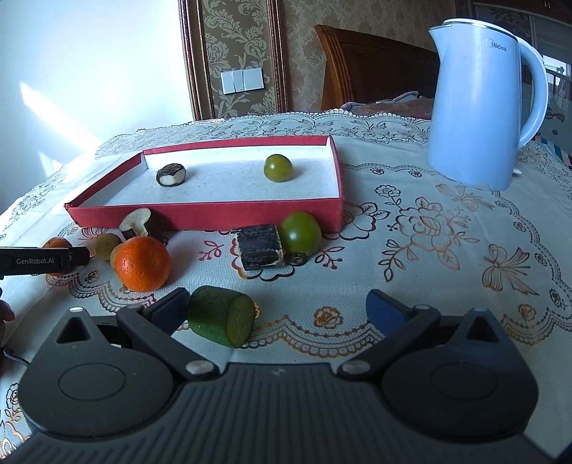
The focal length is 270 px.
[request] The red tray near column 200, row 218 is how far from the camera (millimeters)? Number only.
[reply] 235
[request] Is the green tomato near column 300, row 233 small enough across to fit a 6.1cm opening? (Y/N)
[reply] Y
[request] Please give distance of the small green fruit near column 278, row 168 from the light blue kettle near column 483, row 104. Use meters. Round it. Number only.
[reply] 0.28
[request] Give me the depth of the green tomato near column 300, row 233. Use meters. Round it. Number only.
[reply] 0.19
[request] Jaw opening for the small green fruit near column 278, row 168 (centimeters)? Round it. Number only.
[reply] 3
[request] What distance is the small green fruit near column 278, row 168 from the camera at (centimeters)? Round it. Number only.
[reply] 30
